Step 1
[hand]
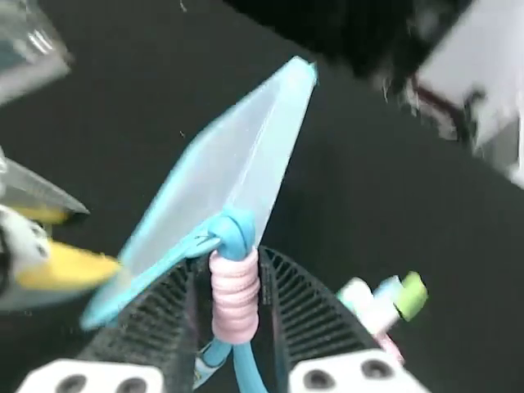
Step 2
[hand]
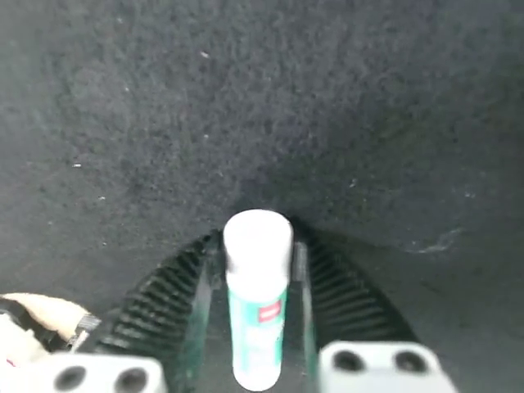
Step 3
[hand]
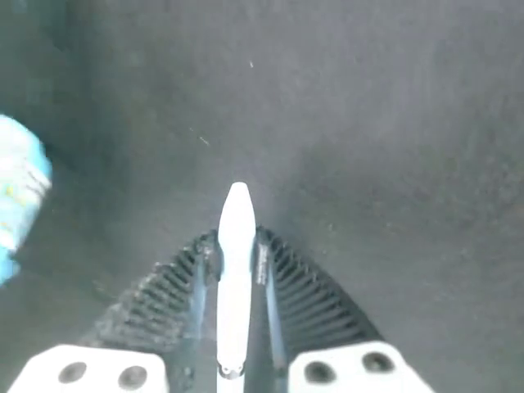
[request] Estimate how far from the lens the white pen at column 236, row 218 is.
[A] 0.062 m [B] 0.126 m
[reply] B
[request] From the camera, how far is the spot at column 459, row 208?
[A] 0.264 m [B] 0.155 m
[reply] B
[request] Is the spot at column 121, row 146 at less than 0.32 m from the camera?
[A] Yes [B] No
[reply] A
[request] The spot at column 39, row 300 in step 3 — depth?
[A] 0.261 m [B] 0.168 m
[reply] B
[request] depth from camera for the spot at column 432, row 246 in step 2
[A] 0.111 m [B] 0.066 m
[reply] A
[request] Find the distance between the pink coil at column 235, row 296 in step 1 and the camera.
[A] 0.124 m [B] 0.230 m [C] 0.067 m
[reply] A
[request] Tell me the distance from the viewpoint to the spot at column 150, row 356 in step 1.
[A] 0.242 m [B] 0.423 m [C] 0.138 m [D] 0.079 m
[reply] D
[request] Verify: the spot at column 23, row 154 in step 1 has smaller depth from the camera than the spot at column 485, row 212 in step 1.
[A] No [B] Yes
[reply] B
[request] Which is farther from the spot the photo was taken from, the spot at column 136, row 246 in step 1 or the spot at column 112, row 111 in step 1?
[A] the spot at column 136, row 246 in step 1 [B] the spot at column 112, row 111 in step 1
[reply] B
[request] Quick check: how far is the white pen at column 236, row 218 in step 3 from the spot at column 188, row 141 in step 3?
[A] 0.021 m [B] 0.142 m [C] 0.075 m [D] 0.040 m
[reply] D
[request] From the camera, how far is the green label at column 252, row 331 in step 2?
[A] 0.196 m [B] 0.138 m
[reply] B
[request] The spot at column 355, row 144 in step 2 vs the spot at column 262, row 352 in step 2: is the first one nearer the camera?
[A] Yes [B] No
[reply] A
